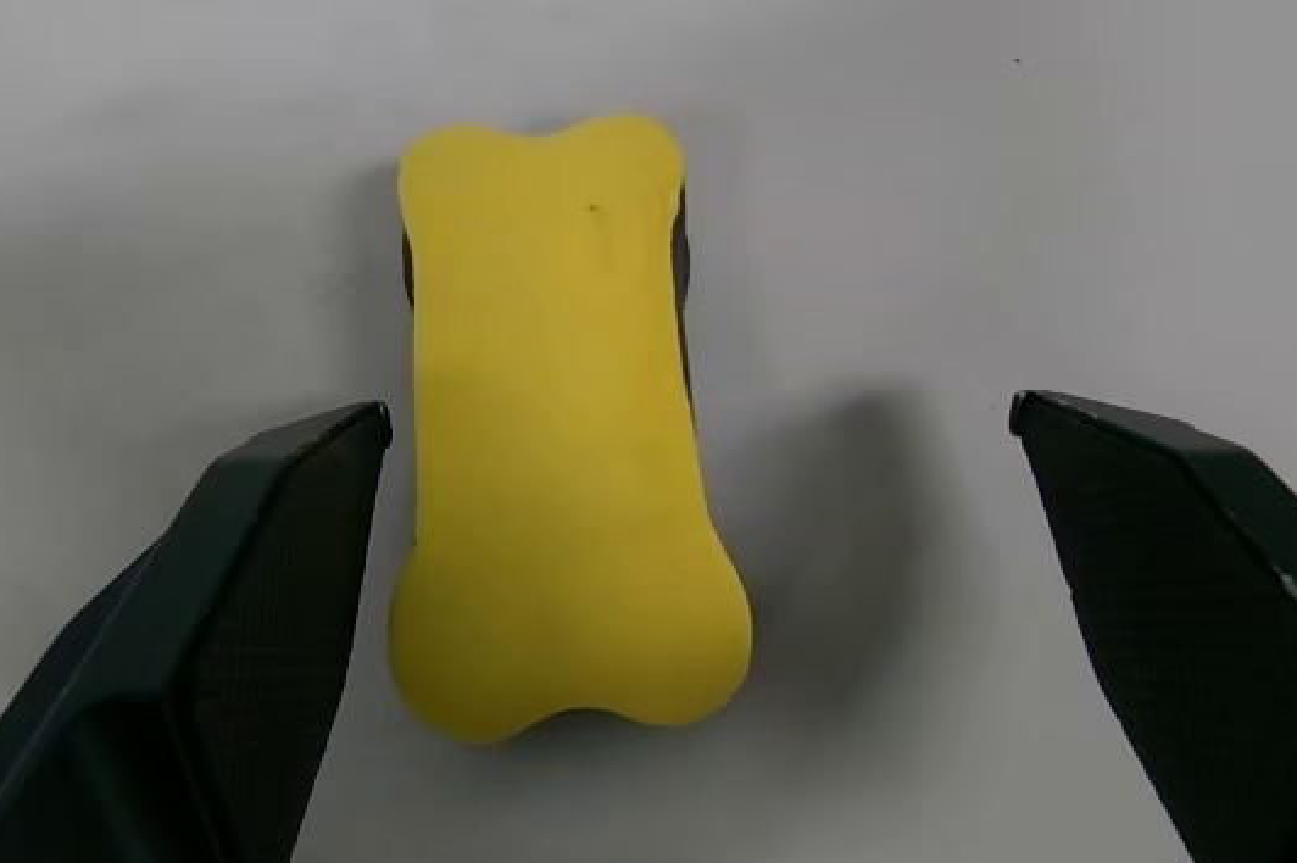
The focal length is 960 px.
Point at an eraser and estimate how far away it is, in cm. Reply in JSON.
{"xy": [566, 422], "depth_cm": 9.7}
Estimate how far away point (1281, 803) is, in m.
0.06
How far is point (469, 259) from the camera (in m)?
0.10
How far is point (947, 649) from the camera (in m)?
0.11
